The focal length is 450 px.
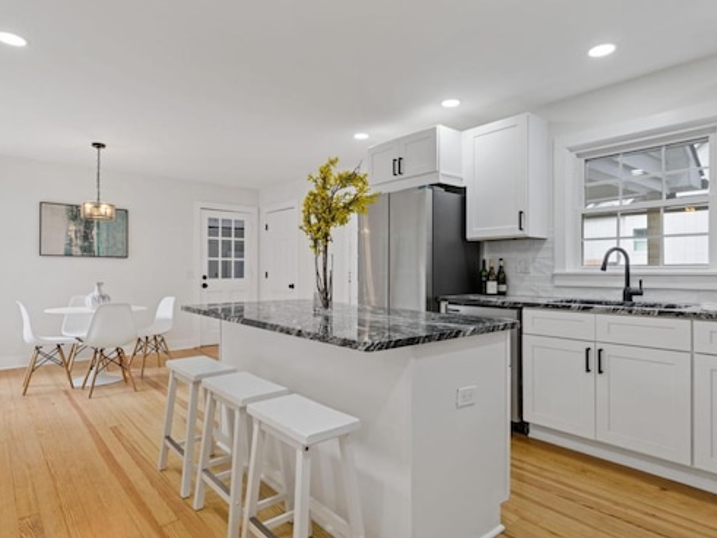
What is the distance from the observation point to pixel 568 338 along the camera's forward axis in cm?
280

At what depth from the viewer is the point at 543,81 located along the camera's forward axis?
3055 millimetres

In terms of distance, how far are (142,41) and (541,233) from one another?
2.95 m

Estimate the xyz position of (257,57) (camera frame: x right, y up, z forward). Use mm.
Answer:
(-611, 1278, 2737)

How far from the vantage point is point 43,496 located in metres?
2.26

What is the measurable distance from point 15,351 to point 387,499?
523 centimetres

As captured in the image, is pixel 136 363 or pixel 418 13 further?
pixel 136 363

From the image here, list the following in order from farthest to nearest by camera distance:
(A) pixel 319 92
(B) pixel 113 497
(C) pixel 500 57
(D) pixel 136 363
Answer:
(D) pixel 136 363, (A) pixel 319 92, (C) pixel 500 57, (B) pixel 113 497

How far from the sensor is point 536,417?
2.97 metres

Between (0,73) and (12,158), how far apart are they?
8.67 feet

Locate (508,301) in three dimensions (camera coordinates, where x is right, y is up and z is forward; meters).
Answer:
(1.02, -0.22, 3.09)

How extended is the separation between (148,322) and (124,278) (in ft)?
2.13

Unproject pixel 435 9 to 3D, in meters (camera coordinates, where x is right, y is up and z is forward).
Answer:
(0.38, 1.28, 2.24)

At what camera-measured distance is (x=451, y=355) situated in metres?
1.74

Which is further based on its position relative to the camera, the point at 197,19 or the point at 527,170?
the point at 527,170

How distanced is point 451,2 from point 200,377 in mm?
2204

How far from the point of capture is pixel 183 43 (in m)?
2.55

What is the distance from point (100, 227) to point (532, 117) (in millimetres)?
5042

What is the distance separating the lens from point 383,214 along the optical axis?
12.9 feet

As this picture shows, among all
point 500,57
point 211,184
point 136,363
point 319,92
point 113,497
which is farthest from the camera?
point 211,184

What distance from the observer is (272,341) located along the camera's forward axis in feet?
7.93

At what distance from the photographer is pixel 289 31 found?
2448mm

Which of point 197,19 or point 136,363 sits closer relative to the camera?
point 197,19
